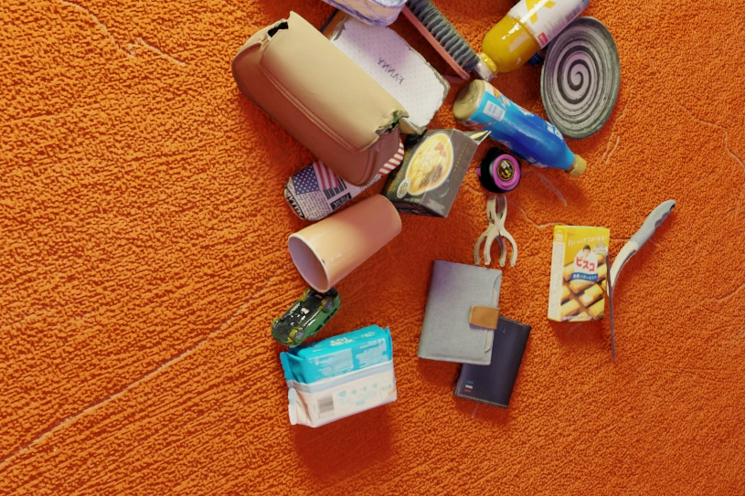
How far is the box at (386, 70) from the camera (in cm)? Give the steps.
Endpoints: (337, 11), (437, 111)
True size ≈ 17.4 cm
Size in the image = √((437 - 337)² + (111 - 11)²) = 141 px
Focal length ≈ 840 px
Distance = focal length · true size / size in the image = 840 · 17.4 / 141 = 103.7 cm
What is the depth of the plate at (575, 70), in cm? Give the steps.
Endpoints: (579, 17), (579, 138)
True size ≈ 17.7 cm
Size in the image = 138 - 17 = 121 px
Distance = focal length · true size / size in the image = 840 · 17.7 / 121 = 122.9 cm
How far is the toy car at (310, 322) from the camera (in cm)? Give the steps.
Endpoints: (278, 342), (336, 289)
True size ≈ 9.3 cm
Size in the image = √((336 - 278)² + (342 - 289)²) = 79 px
Distance = focal length · true size / size in the image = 840 · 9.3 / 79 = 98.9 cm
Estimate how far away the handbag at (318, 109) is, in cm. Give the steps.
Endpoints: (251, 36), (390, 159)
True size ≈ 20.7 cm
Size in the image = √((390 - 251)² + (159 - 36)²) = 186 px
Distance = focal length · true size / size in the image = 840 · 20.7 / 186 = 93.5 cm
